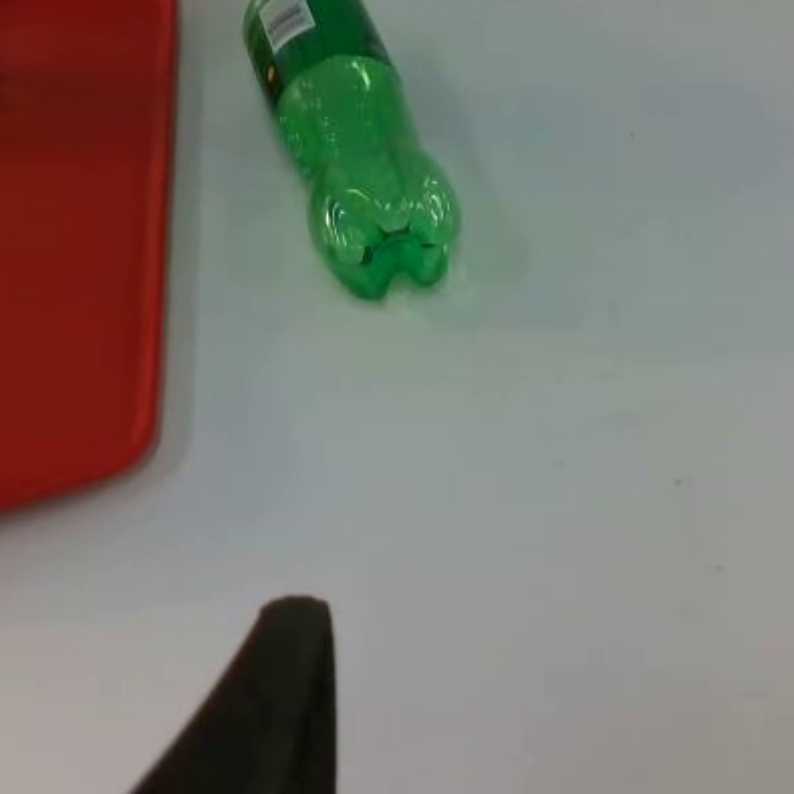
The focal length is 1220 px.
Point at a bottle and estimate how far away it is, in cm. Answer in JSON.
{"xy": [381, 208], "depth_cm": 48.5}
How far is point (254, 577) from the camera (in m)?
0.434
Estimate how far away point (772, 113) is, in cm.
58.6
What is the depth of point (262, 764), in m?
0.085
